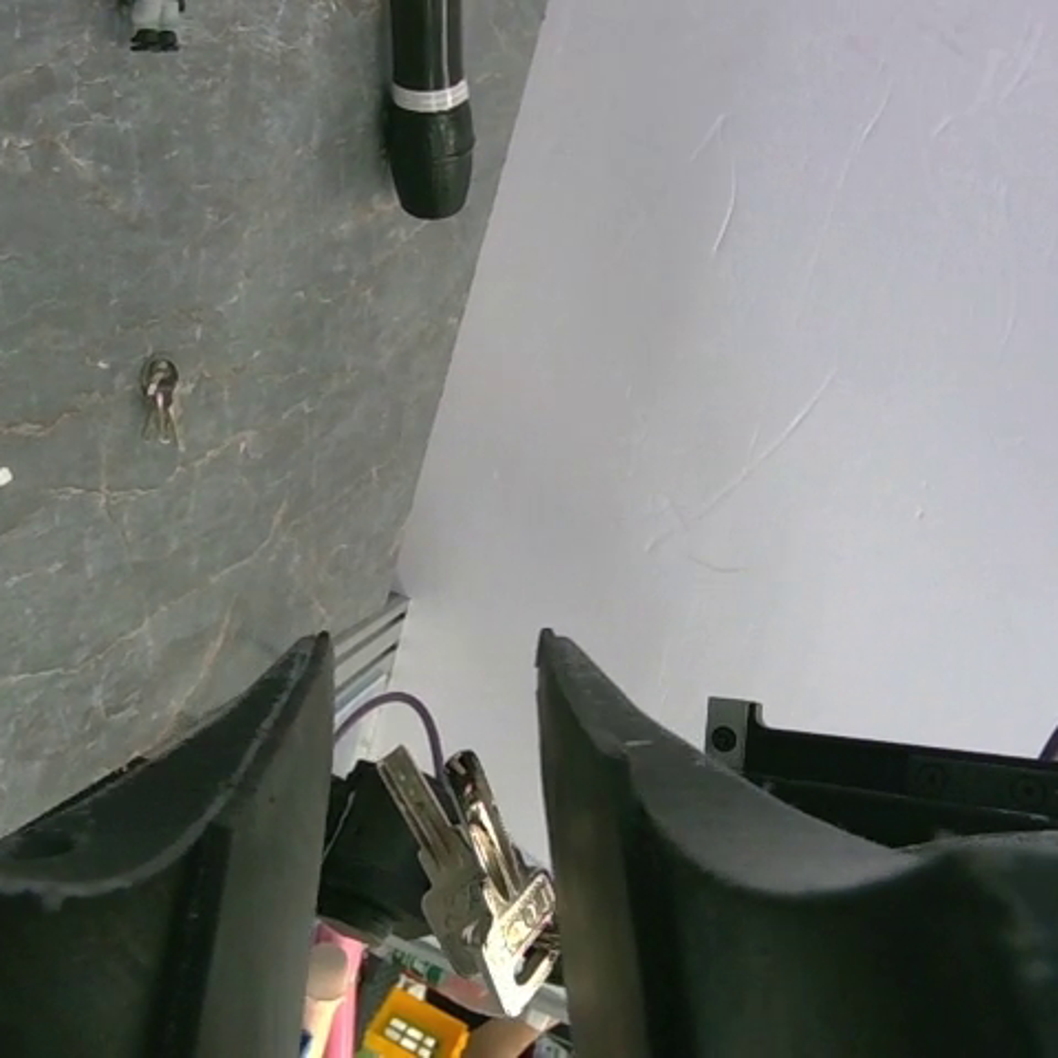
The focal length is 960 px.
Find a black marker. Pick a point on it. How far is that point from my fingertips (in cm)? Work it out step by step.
Where the fingertips would meet: pixel (434, 651), depth ≈ 14.9 cm
Black marker: pixel (428, 100), depth ≈ 45.6 cm
Ahead = object depth - fingertip depth = 45.6 - 14.9 = 30.7 cm
Right of the fingertips ≈ -0.7 cm
Down from the fingertips ≈ -22.6 cm
Total distance = √(ahead² + right² + down²) = √(30.7² + (-0.7)² + (-22.6)²) = 38.1 cm
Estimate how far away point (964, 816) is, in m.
0.197
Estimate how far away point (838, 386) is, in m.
0.707
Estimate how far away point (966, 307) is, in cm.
67.5
